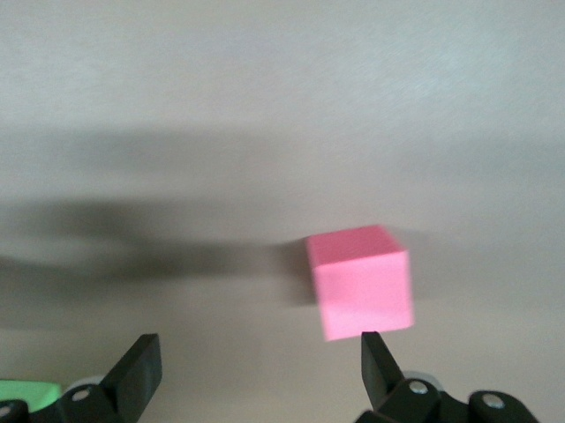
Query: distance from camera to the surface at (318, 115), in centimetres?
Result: 25.2 centimetres
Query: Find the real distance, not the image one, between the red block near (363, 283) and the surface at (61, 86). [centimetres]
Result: 25.5 centimetres
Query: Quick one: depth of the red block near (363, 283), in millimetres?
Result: 230 millimetres
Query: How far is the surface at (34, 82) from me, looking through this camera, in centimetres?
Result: 24.2 centimetres
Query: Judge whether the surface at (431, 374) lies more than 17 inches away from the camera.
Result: Nope
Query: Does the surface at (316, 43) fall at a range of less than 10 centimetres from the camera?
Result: Nope
